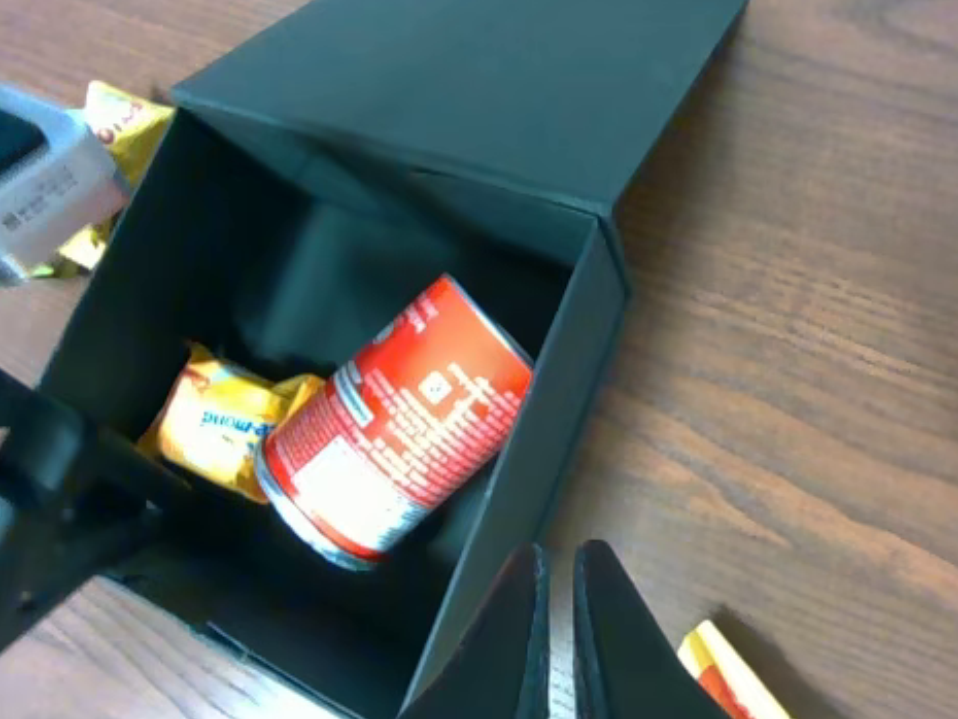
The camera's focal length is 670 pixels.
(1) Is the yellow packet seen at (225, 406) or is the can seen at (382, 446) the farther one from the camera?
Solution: It's the yellow packet.
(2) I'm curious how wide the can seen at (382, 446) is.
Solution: About 6.2 centimeters across.
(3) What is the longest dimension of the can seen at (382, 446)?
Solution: Maybe 10.2 centimeters.
